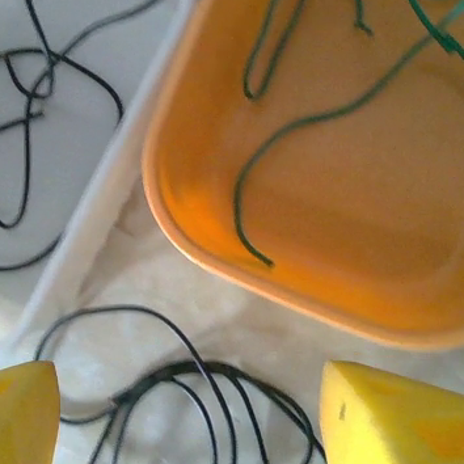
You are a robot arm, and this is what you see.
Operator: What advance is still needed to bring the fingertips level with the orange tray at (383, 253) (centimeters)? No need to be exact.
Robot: 15 centimeters
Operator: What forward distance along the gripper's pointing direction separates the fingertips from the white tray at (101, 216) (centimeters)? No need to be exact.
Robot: 15 centimeters
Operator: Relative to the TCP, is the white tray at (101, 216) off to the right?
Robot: nope
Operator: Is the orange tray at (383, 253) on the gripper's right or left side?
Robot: right
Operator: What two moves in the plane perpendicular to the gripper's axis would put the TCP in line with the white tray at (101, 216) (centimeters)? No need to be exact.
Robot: left by 4 centimeters, then down by 5 centimeters
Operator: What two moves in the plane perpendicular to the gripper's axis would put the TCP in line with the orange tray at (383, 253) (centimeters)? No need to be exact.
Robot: right by 10 centimeters, then down by 6 centimeters
